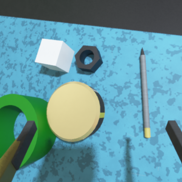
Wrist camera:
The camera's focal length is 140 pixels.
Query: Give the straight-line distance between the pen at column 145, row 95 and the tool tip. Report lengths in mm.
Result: 117 millimeters
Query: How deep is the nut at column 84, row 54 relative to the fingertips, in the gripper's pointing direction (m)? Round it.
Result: 0.16 meters
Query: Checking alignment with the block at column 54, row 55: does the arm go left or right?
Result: left
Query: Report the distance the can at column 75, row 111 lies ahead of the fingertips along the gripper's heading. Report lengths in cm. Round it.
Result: 7 centimeters
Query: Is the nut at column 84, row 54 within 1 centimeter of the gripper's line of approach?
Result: no
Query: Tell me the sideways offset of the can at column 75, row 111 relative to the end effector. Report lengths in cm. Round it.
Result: left by 3 centimeters
